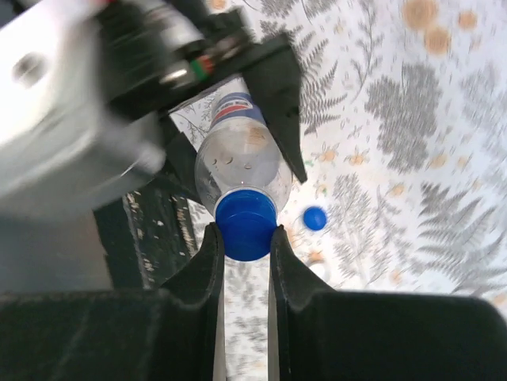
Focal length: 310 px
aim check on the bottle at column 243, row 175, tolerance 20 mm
Yes
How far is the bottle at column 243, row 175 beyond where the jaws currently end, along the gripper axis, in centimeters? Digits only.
3.3
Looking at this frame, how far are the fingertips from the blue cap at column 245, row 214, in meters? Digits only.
0.014
